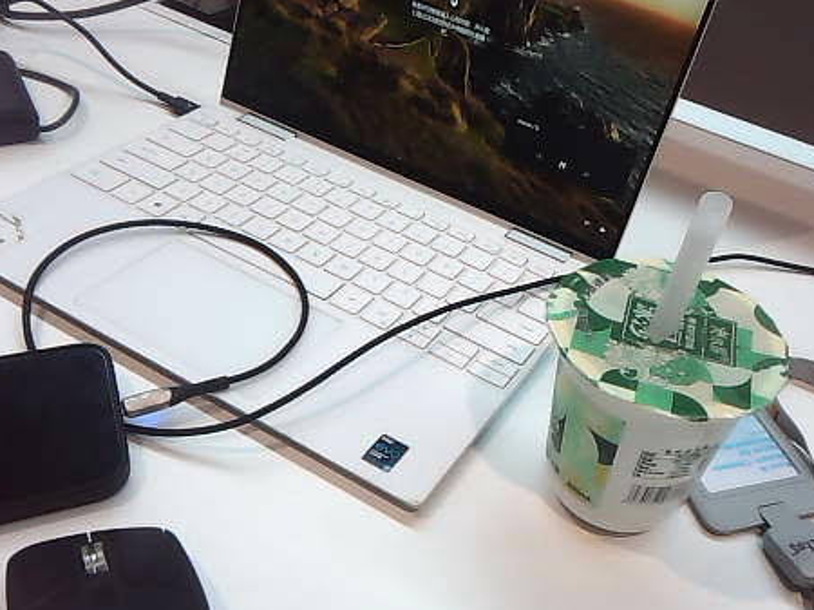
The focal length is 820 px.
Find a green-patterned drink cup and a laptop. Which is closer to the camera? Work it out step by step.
Green-patterned drink cup: pixel (646, 409), depth: about 27.9 cm
Laptop: pixel (436, 120), depth: about 50.9 cm
Compare the depths: 27.9 < 50.9
Closer: green-patterned drink cup
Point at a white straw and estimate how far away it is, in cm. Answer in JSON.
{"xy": [715, 205], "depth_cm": 26.1}
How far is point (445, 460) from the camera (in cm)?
36.2
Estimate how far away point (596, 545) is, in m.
0.35
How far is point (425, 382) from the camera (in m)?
0.40
